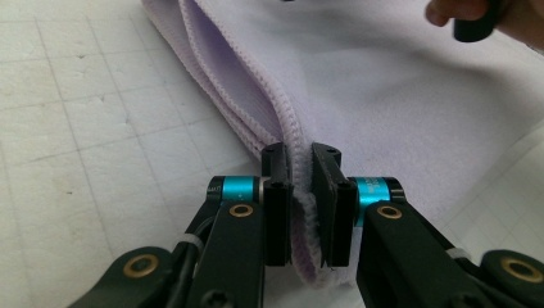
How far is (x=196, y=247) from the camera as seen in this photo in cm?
6.5

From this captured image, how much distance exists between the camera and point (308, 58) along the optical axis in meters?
0.17

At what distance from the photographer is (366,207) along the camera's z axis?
7.7cm

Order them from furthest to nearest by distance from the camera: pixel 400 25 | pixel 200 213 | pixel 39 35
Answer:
1. pixel 400 25
2. pixel 39 35
3. pixel 200 213

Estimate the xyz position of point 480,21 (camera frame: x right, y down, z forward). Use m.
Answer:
(0.133, -0.085, 0.176)

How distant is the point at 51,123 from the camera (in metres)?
0.10

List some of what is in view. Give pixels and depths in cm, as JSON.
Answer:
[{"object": "folded lilac towel", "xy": [398, 109], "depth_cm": 17.2}]

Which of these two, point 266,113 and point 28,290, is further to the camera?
point 266,113

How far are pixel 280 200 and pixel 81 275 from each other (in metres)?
0.06

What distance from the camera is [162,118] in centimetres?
11.8

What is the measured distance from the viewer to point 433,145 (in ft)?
0.54

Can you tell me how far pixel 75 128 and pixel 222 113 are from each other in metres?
0.06

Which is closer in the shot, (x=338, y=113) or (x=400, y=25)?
(x=338, y=113)

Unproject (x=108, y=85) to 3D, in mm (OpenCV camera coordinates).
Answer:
(-70, -29, 118)

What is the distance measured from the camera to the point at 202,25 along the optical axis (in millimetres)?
133

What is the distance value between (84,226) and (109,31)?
9.7 cm

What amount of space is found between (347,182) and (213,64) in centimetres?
8.6

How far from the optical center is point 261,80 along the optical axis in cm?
10.8
